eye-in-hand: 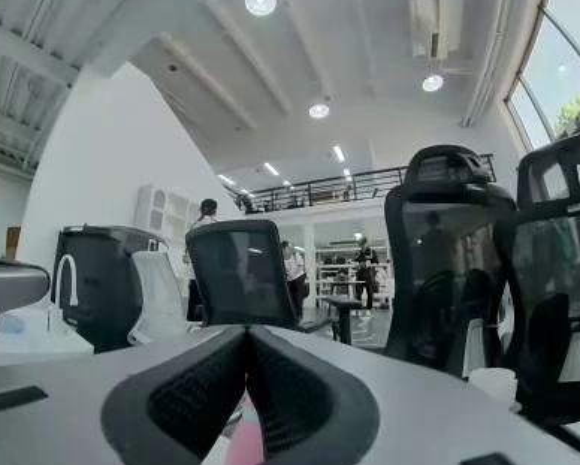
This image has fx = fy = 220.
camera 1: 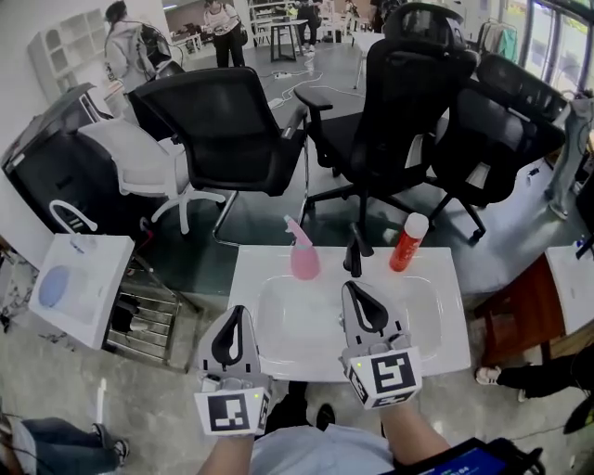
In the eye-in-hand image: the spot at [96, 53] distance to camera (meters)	1.1
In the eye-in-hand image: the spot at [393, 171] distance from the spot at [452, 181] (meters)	5.1
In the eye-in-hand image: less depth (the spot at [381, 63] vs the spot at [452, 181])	spot at [452, 181]
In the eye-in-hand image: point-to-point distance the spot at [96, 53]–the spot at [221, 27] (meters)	3.9
